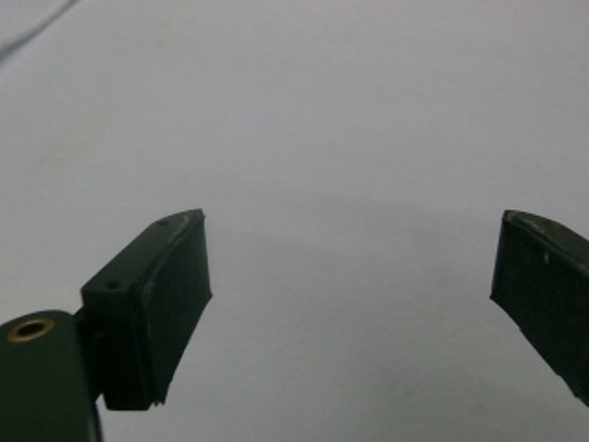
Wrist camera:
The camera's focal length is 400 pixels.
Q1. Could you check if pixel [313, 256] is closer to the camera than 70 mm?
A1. No

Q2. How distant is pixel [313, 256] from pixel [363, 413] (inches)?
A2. Somewhere around 2.4 in.

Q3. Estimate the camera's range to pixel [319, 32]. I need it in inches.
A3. It's 10.6 in away.

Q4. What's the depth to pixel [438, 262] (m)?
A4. Its depth is about 0.152 m.

